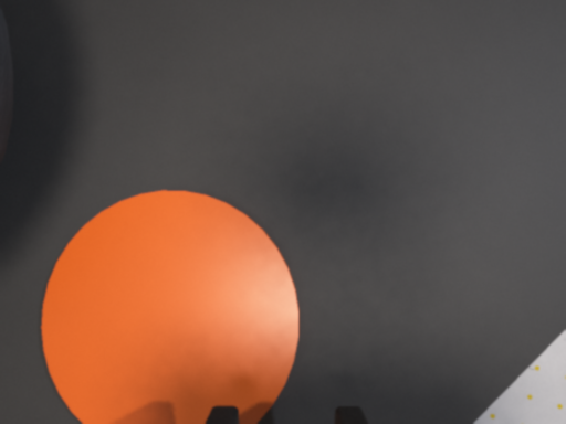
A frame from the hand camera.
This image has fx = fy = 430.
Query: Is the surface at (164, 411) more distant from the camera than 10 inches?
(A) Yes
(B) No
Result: (B) No
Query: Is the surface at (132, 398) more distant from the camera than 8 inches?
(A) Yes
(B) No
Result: (B) No
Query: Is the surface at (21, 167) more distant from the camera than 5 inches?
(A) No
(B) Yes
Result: (B) Yes
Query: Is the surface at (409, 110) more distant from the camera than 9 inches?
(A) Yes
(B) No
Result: (B) No
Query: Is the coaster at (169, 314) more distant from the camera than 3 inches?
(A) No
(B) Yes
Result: (B) Yes
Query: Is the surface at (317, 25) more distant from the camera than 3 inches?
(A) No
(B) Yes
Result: (B) Yes
